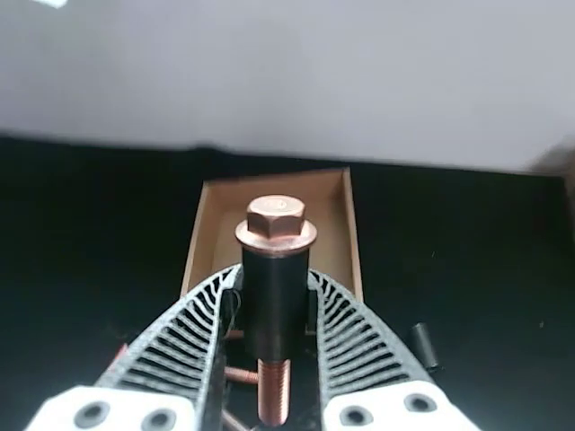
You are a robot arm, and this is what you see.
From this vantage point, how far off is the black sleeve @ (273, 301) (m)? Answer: 0.116 m
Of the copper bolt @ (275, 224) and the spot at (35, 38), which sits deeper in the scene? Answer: the spot at (35, 38)
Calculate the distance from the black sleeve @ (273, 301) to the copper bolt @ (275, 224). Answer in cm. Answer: 2.2 cm
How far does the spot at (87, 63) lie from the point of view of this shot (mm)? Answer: 504 mm
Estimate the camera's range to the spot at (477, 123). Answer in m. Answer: 0.407 m
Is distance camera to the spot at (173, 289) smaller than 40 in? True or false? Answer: true
